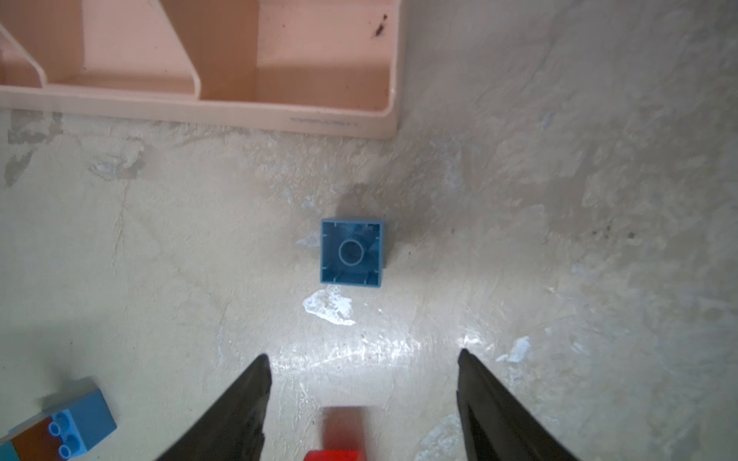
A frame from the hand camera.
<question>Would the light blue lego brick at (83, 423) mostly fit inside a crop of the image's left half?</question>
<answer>Yes</answer>
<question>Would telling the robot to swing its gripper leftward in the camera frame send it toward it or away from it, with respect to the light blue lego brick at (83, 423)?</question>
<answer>Toward it</answer>
